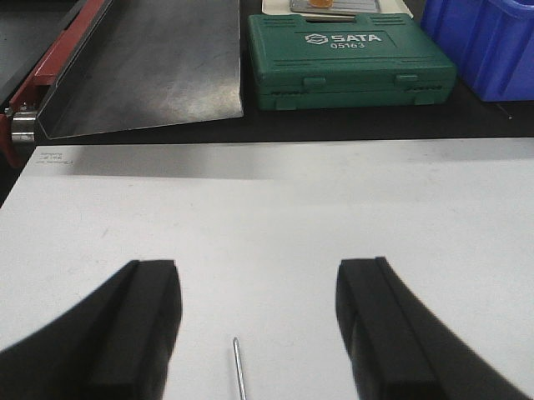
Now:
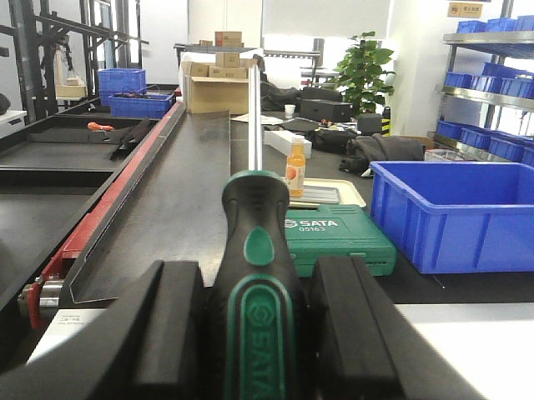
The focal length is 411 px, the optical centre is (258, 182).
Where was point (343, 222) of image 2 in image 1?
[388, 37]
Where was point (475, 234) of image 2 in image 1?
out of view
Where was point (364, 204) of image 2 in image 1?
[410, 15]
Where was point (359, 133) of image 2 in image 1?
out of view
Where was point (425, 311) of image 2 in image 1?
[482, 147]
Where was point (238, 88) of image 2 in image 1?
out of view
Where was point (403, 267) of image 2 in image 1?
[460, 94]
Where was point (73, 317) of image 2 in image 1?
[53, 155]
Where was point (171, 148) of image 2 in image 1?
out of view
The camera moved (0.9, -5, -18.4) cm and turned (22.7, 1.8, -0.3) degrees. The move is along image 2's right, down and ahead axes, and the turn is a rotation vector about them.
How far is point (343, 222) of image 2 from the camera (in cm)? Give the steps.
Match in image 1: (388, 37)
Lens distortion: small
Corrected for the turn = (388, 37) rotated by (-22.7, -1.8, 0.3) degrees = (367, 207)
Shift in x = 367 - 343 = 24 px
Pixels from centre = 367 - 258 = 109 px
Depth = (focal length × move right - pixels from centre × move ahead) / shift = (411 × 0.9 - 109 × (-18.4)) / 24 = (369.9 - (-2005.6)) / 24 = 2375.5 / 24 = 99.0 cm
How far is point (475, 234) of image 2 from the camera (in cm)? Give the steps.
Match in image 1: out of view, so can't triangulate
Depth by eye ≈ 90.7 cm
